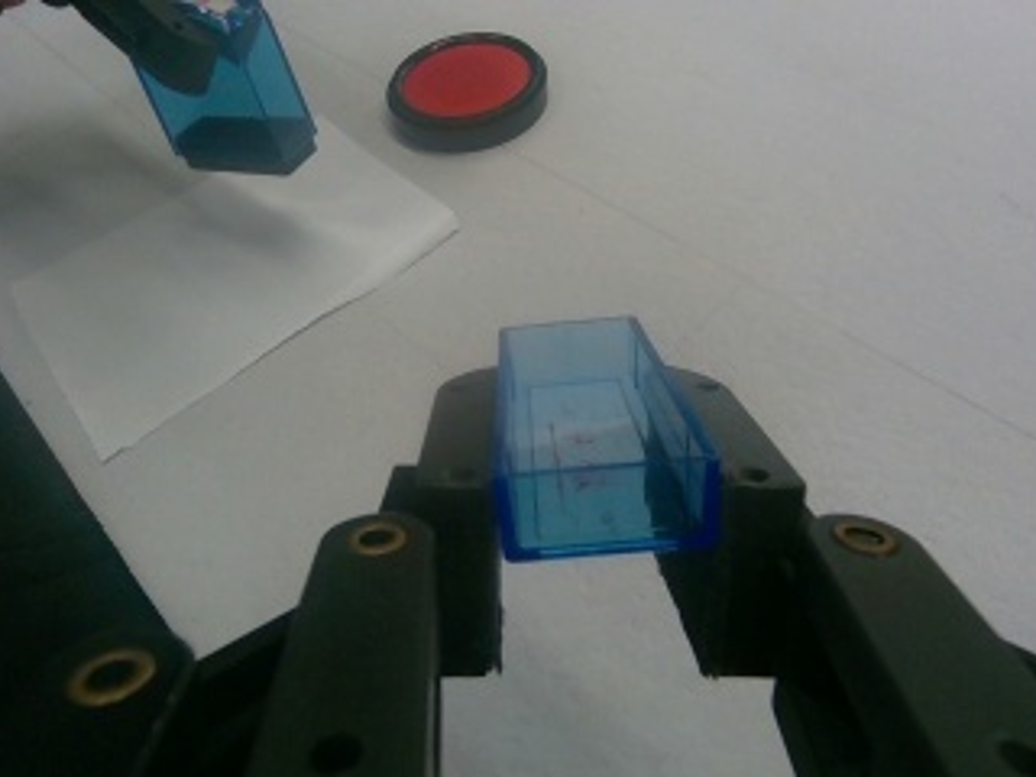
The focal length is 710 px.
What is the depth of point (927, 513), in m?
0.183
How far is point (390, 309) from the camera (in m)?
0.246
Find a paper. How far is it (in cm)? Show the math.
Position in the image: (189, 292)
Opposite edges: (56, 374), (399, 178)
Apparent size = √((399 − 56)² + (374 − 178)²) = 395 px
Physical size ≈ 14.6 cm
Depth = focal length × physical size / apparent size = 710 × 14.6 / 395 = 26.2 cm
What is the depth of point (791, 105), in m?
0.282
